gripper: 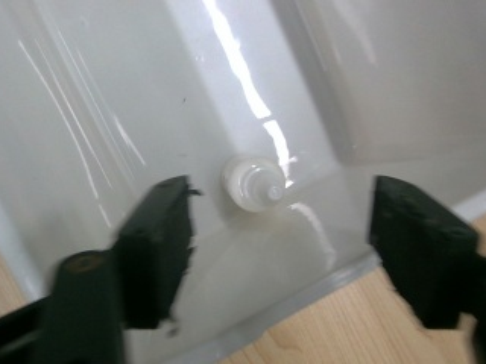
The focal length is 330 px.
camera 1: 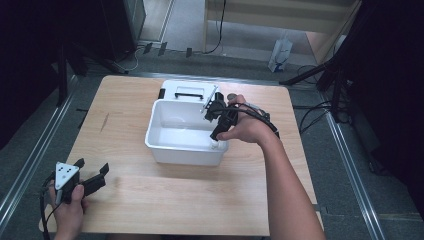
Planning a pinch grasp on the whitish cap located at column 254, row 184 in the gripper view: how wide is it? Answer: about 3.8 cm
